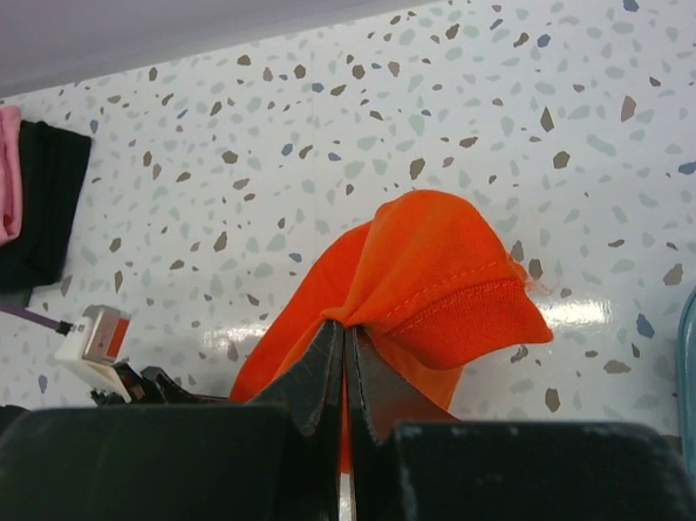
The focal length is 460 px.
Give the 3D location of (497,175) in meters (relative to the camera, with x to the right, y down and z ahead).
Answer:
(0.149, -0.085, 0.462)

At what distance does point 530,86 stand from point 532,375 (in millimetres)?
291

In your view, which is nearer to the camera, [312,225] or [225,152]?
[312,225]

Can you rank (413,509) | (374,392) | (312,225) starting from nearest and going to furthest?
(413,509) < (374,392) < (312,225)

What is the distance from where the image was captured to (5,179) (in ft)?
1.774

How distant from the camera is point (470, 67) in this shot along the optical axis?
1.626 ft

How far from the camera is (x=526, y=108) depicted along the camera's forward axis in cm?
47.1

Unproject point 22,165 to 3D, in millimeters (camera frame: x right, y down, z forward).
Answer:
(-396, -116, 559)

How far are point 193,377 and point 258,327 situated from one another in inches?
3.52

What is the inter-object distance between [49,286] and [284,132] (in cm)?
34.3

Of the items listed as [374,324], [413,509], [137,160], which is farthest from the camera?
[137,160]

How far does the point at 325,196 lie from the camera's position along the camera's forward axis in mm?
500

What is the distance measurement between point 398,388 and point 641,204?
0.432 metres

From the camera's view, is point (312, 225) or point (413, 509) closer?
point (413, 509)

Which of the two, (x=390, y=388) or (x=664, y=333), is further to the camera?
(x=664, y=333)

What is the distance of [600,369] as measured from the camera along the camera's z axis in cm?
40.0

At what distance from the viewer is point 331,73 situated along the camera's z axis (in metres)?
0.535

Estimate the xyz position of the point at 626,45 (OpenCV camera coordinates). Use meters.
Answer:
(0.278, -0.215, 0.462)

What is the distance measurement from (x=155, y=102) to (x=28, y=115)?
7.88 inches

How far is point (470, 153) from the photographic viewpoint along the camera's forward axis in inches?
18.64

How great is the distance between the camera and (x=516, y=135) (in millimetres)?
467

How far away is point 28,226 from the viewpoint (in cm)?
53.2

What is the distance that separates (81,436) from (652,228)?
48.7 centimetres
